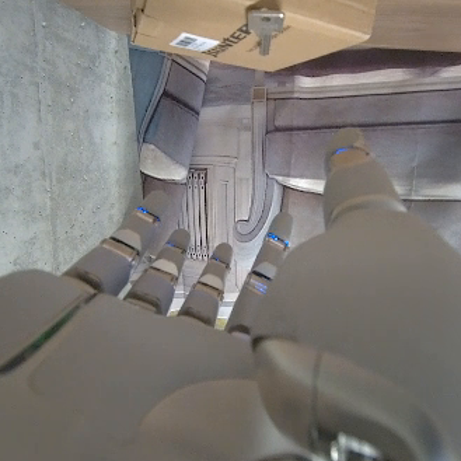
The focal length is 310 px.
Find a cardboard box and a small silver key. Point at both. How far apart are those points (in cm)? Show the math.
Cardboard box: pixel (189, 16), depth ~ 20.7 cm
Small silver key: pixel (264, 18), depth ~ 19.3 cm
Difference in the image plane ~ 5.0 cm
Depth difference = 20.7 - 19.3 = 1.4 cm
Distance = sqrt(difference in the image plane**2 + depth difference**2) = sqrt(5.0**2 + 1.4**2) = 5.2 cm
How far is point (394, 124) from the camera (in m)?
0.557
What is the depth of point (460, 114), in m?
0.528
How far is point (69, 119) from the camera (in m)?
0.498
